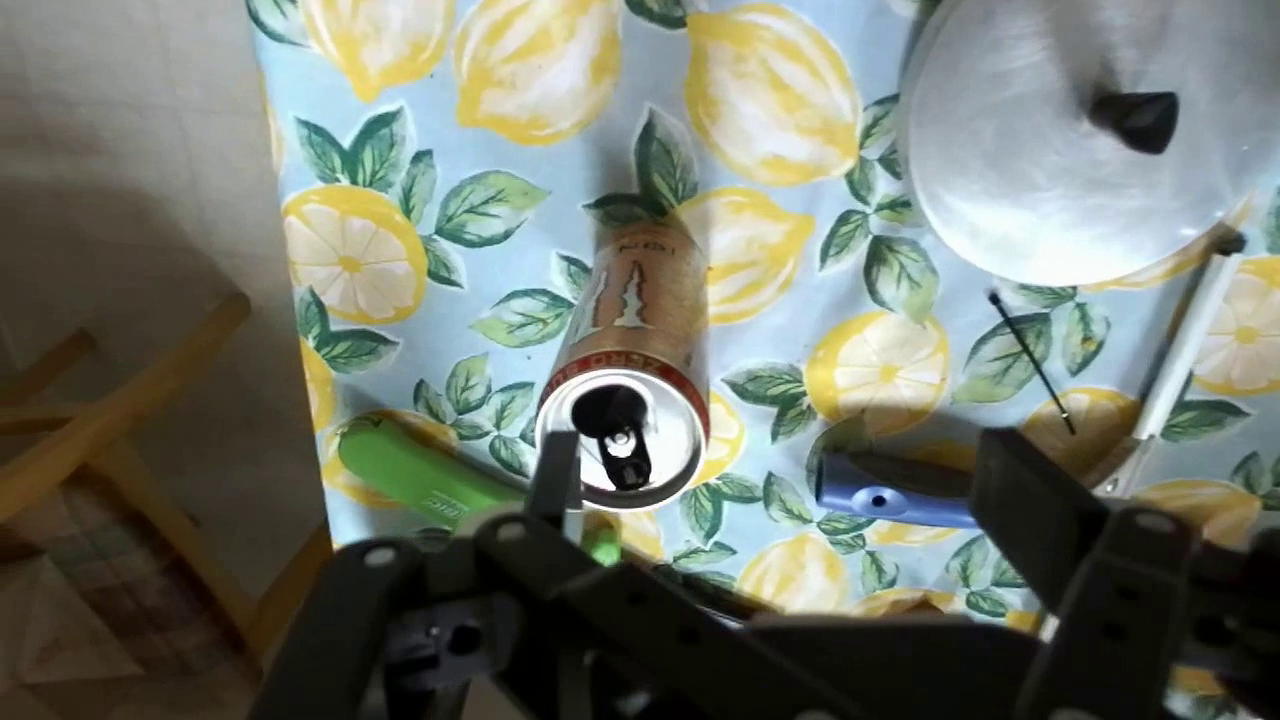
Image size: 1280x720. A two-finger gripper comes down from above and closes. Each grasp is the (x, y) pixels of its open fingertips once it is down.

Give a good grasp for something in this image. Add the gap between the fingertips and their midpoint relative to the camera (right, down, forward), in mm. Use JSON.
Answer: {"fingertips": [[1130, 371], [1201, 381]], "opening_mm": 37, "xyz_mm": [264, 6, 372]}

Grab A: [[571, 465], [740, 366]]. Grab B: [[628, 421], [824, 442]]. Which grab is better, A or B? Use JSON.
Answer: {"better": "A", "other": "finger_hits_object"}

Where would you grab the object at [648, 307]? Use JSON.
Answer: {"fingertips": [[517, 378], [739, 410]]}

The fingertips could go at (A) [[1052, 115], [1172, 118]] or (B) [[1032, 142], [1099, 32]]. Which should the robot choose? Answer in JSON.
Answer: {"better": "A", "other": "slips"}

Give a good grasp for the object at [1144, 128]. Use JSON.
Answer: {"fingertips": [[1082, 160], [1150, 52]]}

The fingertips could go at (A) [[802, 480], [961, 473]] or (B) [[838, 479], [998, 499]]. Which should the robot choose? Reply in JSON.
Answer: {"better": "A", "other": "finger_hits_object"}

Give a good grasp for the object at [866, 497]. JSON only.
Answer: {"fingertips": [[800, 490], [965, 460]]}

